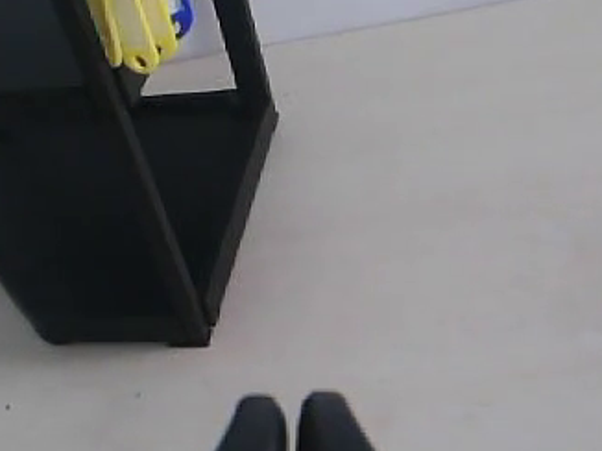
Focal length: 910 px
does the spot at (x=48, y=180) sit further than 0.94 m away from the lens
no
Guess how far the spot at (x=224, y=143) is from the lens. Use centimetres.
64.2 cm
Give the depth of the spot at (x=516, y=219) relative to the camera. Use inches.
21.6 in
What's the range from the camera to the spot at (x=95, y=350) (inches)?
21.1 in
